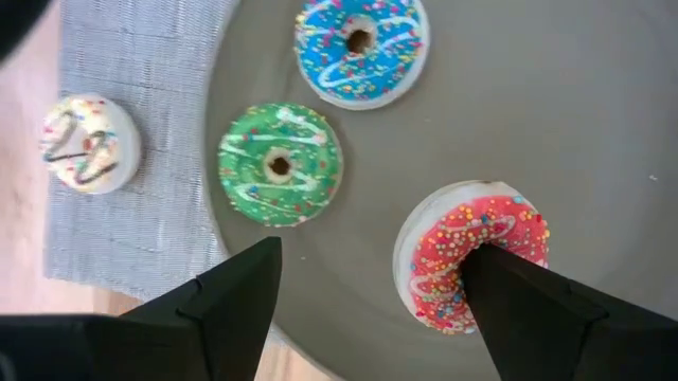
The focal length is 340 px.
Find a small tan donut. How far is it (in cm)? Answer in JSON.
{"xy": [89, 143], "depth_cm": 15.9}
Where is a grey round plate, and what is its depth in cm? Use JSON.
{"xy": [593, 126], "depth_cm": 12.2}
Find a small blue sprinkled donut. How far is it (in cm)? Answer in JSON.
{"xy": [360, 50], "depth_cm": 12.7}
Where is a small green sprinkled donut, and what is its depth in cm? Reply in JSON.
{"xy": [278, 164], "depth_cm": 13.5}
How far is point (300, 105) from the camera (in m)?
0.143
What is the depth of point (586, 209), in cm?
12.6
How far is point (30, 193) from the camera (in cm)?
19.8
